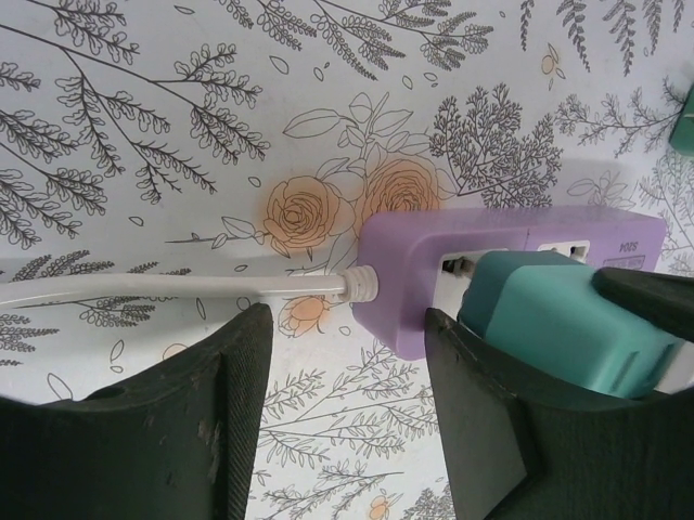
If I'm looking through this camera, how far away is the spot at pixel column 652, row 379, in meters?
0.109 meters.
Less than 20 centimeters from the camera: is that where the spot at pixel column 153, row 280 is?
Yes.
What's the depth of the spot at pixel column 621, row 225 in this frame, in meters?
0.191 meters.
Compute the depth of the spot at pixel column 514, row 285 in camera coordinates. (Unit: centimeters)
11.4 centimeters.
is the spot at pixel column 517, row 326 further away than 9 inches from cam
No.
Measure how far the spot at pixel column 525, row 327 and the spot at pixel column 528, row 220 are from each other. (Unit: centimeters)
7.8 centimeters.
